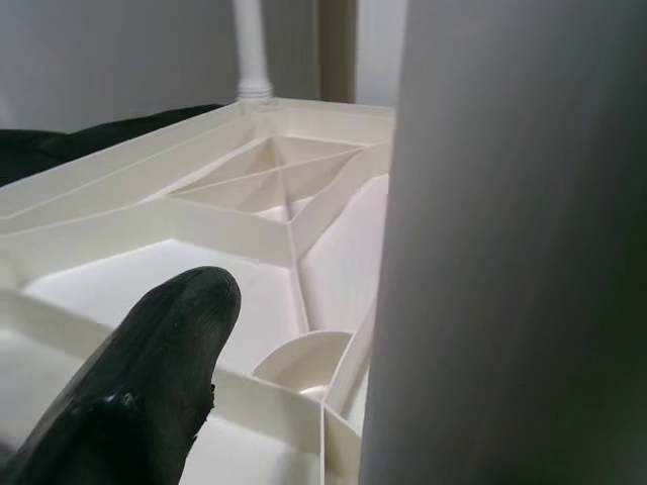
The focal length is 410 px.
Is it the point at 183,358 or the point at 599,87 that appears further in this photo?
the point at 183,358

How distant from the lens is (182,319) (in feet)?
0.239

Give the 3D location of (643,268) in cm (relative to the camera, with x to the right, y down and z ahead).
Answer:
(3.3, 0.3, 4.2)

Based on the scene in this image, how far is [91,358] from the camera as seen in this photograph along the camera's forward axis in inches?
2.57

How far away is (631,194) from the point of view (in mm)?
40

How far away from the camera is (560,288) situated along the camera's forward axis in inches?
1.79

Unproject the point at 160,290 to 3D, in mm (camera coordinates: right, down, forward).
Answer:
(-32, 10, 80)

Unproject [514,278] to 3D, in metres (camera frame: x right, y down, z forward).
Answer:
(0.022, 0.005, 0.047)

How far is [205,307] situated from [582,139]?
0.218 feet

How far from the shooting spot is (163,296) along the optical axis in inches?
3.02

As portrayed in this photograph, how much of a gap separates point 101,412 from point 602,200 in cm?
6.6

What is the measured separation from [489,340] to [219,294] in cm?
5.5

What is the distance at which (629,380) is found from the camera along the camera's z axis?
47mm

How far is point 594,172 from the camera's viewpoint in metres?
0.040

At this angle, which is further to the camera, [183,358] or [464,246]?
[183,358]

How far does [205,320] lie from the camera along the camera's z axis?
7.8cm

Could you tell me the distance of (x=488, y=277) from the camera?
4.8 cm

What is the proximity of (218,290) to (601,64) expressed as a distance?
7.4cm
